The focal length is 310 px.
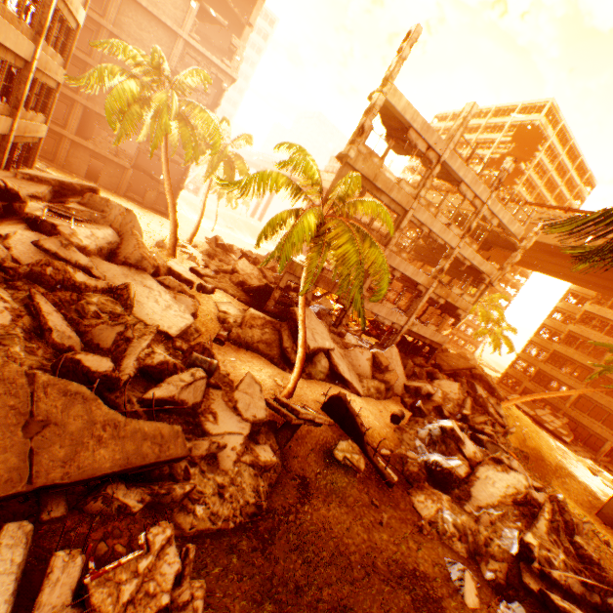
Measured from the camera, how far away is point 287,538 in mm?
7297

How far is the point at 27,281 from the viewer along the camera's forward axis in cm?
782

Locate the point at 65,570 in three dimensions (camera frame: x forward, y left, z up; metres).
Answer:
(3.95, 3.06, -3.35)

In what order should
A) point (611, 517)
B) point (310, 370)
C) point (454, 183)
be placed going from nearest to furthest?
point (310, 370)
point (454, 183)
point (611, 517)

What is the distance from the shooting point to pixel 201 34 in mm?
33760

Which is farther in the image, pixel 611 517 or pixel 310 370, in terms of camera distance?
pixel 611 517

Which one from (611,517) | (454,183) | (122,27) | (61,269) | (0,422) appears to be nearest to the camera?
(0,422)

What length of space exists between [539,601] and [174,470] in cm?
997

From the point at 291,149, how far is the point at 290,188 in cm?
147

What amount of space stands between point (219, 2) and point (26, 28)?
28759mm

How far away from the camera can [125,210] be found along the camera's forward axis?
541 inches

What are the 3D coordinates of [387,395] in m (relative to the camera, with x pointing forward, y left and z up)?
(17.55, -4.53, -5.04)

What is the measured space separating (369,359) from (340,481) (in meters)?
9.22

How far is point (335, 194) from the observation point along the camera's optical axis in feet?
33.3

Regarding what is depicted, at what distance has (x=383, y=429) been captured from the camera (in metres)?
13.7

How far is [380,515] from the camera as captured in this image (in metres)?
9.14

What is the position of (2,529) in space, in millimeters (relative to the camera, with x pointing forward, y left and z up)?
(4148, 4047, -2970)

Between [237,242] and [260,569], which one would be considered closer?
[260,569]

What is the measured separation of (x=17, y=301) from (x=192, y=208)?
6516cm

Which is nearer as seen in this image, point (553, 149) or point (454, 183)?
point (454, 183)

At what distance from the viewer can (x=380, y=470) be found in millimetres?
10658

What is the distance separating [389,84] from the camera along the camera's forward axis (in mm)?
14166

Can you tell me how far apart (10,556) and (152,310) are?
26.6 feet
